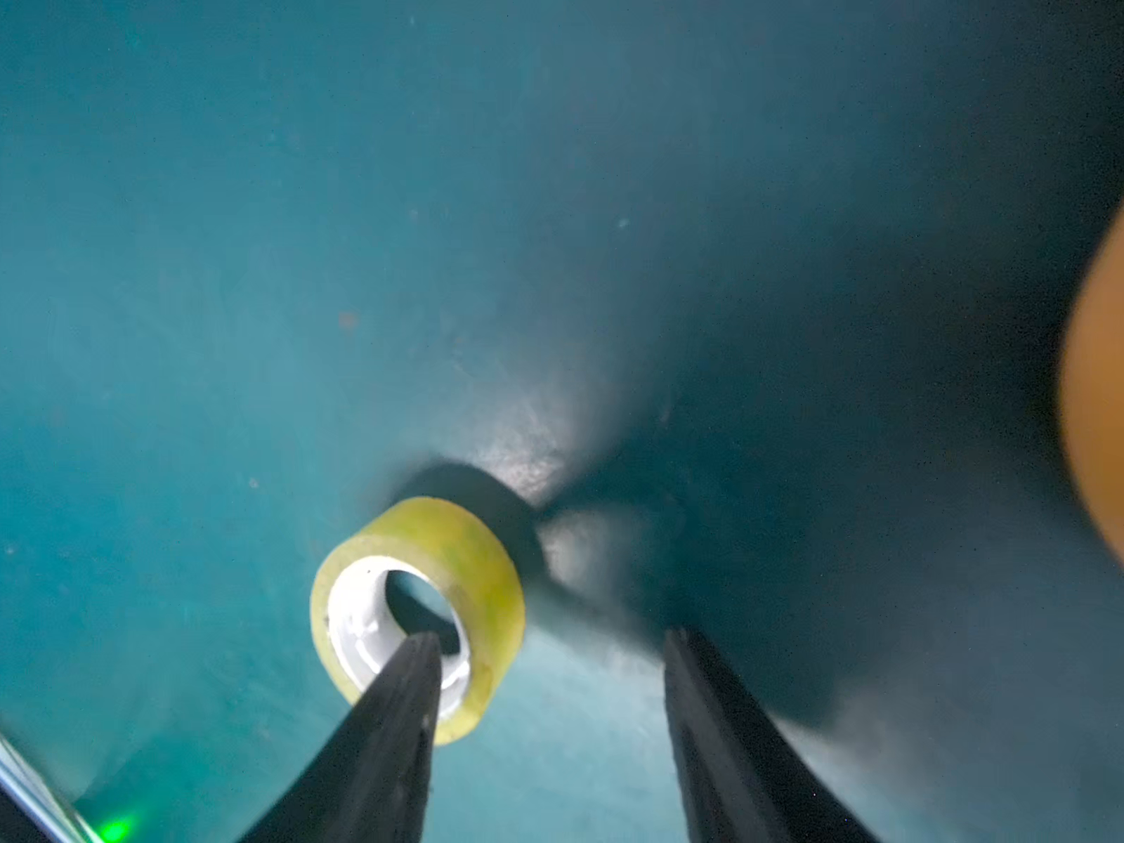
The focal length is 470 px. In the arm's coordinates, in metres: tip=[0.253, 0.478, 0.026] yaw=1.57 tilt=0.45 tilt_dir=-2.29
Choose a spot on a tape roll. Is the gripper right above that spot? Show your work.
Tape roll: pixel (450, 556)
Going straight down, the gripper lands at: (556, 645)
Offset right in the image ≈ -0.017 m
Offset up in the image ≈ 0.024 m
Image right, in the arm's axes = (cos(yaw), sin(yaw)) = (cos(1.57), sin(1.57)) = (0.001, 1.000)
Image up, in the arm's axes = (-sin(yaw), cos(yaw)) = (-1.000, 0.001)
Move = offset right × image right + offset up × image up = -0.017 × (0.001, 1.000) + 0.024 × (-1.000, 0.001) = (-0.024, -0.017) m
New position = tip + move = (0.253, 0.478) + (-0.024, -0.017) = (0.229, 0.461) m
Length of the move = √((-0.024)² + (-0.017)²) = 0.029 m
Lined up (within 0.02 m)? 0.029 ≥ 0.02, so no
